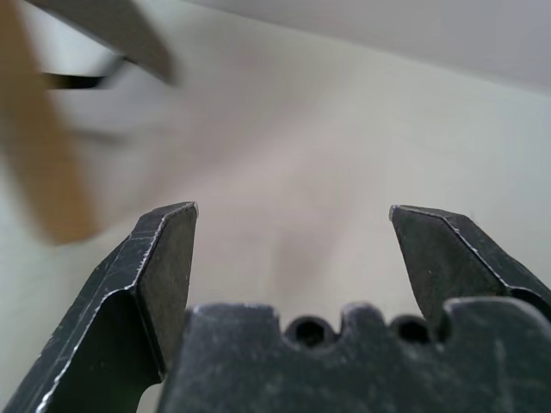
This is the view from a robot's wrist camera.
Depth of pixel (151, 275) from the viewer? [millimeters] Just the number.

63

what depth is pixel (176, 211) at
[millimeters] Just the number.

84

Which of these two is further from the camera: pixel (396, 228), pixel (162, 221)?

pixel (396, 228)

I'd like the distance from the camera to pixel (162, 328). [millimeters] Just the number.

65

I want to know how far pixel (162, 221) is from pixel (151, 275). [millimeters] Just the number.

16

